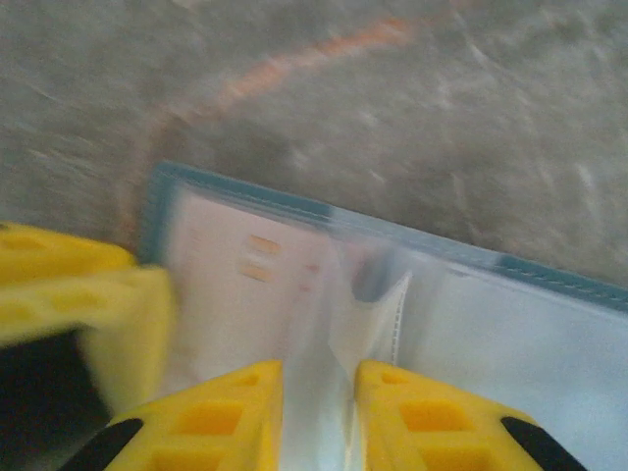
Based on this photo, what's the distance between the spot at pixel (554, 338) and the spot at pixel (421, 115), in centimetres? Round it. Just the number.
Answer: 6
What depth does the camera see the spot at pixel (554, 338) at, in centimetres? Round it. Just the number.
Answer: 9
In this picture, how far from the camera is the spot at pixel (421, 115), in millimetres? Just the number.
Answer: 94
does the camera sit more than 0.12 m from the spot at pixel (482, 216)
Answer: no
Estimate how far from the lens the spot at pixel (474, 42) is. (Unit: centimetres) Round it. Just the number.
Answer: 9
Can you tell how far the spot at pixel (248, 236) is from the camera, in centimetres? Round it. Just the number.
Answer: 11
